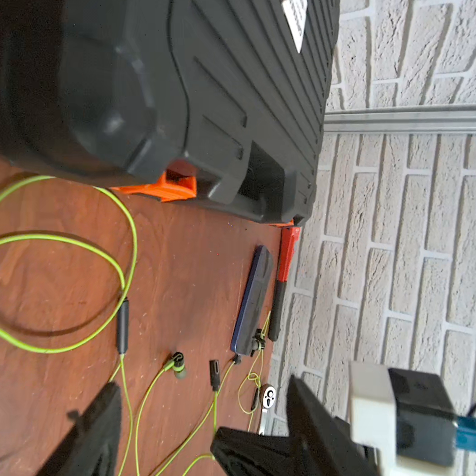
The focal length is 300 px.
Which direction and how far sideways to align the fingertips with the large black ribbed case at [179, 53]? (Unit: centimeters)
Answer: left by 1.0 centimeters
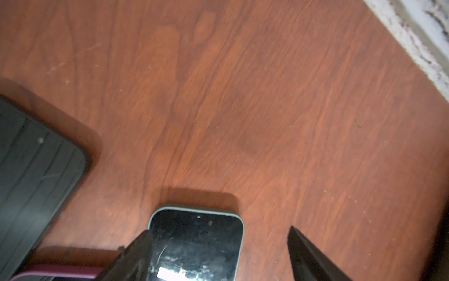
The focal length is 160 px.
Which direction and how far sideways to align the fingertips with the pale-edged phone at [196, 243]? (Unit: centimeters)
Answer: left by 2.0 centimeters
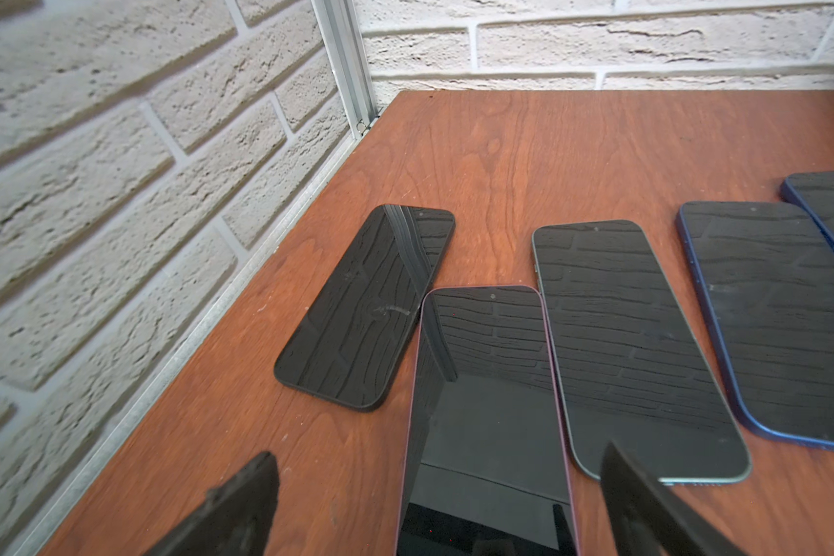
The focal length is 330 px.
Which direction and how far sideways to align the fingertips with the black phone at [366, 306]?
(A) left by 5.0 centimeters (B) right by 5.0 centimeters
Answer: A
